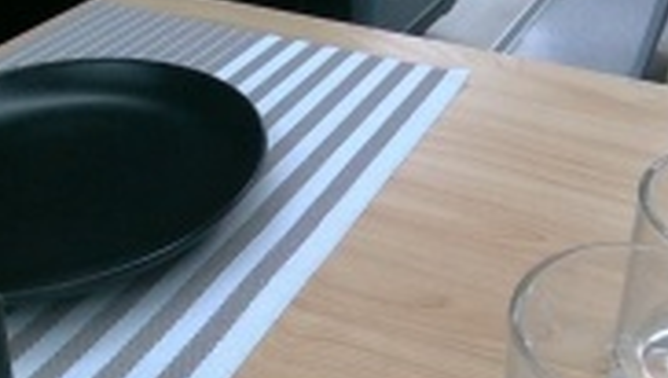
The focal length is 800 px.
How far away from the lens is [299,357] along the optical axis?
0.313 metres

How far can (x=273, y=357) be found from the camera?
313 millimetres

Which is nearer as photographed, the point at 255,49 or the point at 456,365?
the point at 456,365

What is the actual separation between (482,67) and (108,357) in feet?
1.031

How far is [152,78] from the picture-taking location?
1.529 ft

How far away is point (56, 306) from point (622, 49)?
195.0 centimetres

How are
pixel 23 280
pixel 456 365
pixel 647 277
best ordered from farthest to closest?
pixel 23 280
pixel 456 365
pixel 647 277

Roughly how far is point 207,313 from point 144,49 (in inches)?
10.96

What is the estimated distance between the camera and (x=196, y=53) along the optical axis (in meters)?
0.554

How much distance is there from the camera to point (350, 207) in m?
0.398

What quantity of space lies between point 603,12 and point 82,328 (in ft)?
7.078

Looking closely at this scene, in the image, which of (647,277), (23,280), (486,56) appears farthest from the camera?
(486,56)

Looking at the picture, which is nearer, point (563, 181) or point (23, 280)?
point (23, 280)

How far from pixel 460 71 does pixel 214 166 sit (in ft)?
0.626

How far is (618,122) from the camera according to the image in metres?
0.463

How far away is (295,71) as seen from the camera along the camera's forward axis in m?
0.525

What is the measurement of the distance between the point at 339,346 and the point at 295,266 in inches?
2.17

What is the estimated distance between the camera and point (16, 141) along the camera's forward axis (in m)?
0.441

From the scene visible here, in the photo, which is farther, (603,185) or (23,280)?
(603,185)

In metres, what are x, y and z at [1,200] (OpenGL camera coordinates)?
(-0.166, -0.006, -0.400)

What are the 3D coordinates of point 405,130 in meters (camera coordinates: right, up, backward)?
(0.041, 0.033, -0.460)

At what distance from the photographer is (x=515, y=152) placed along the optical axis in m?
0.438

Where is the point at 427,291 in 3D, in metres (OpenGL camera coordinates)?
(0.041, -0.045, -0.345)
